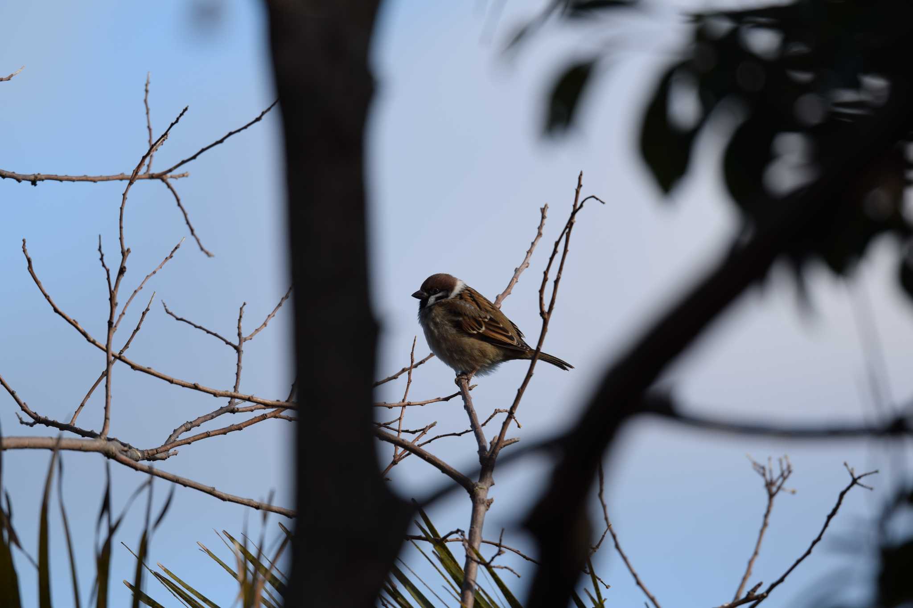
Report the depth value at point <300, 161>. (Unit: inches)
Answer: 22.5 inches
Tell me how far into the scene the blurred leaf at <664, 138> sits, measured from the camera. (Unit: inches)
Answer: 24.7 inches
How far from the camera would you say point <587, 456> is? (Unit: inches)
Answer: 21.9 inches
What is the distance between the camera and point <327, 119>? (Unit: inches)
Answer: 22.5 inches
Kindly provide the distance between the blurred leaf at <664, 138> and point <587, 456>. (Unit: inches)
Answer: 6.7 inches
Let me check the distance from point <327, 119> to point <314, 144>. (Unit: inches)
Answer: 0.5 inches
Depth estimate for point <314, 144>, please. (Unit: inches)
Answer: 22.5 inches
